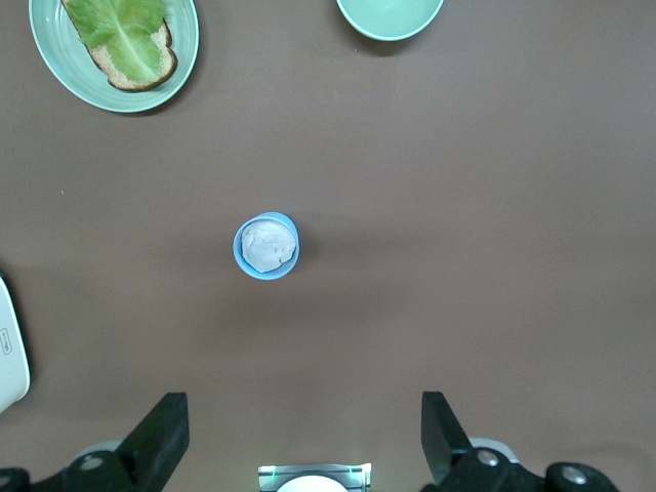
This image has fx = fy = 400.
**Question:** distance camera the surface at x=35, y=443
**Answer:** 65.0 centimetres.

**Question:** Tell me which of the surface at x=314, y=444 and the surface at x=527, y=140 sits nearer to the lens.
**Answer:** The surface at x=527, y=140.

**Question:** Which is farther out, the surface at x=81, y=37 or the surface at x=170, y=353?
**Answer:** The surface at x=170, y=353.

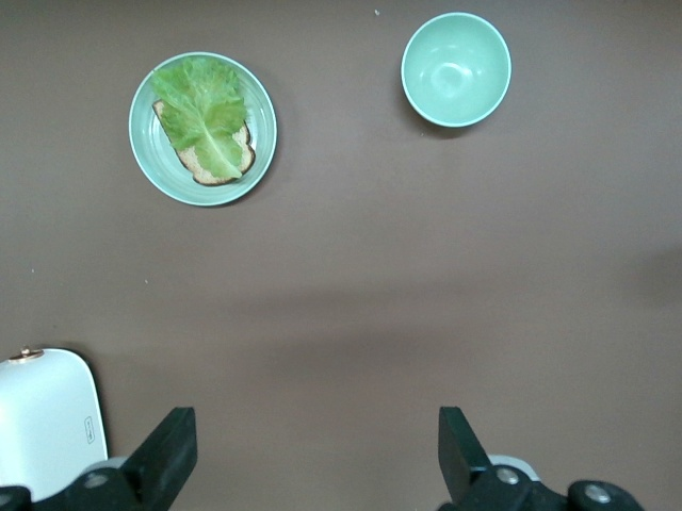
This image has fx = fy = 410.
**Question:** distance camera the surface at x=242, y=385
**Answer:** 62.0 centimetres.

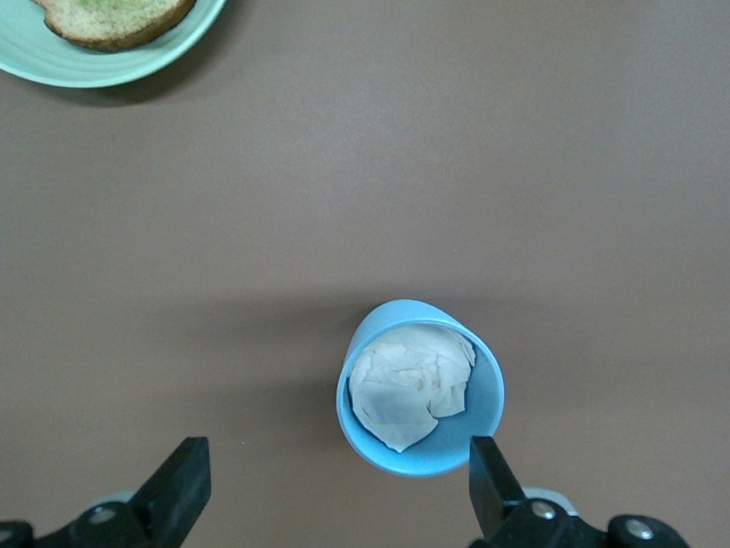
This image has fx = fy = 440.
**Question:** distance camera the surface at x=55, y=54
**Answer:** 26.3 centimetres.

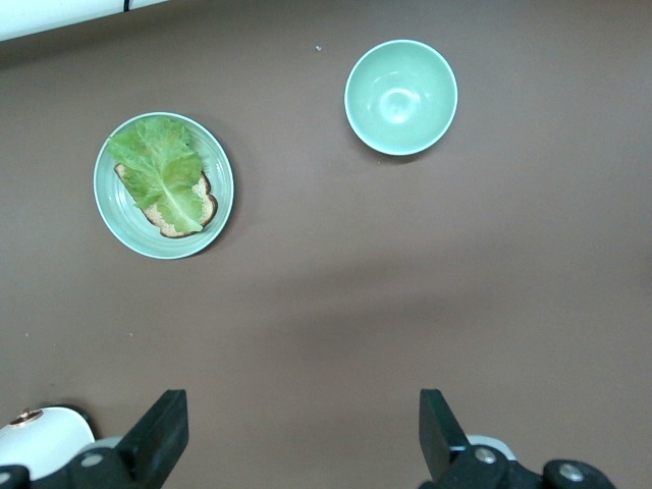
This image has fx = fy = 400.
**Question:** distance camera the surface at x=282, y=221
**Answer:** 55.7 centimetres.

